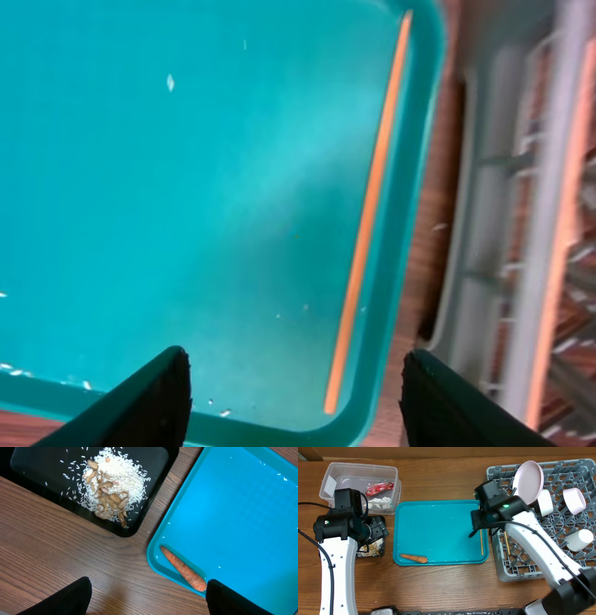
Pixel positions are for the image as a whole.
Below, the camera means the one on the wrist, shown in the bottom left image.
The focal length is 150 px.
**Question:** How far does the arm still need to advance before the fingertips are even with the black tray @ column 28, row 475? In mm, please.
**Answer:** That'd be 218 mm.

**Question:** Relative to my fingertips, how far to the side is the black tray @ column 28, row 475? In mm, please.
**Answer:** Close to 221 mm left.

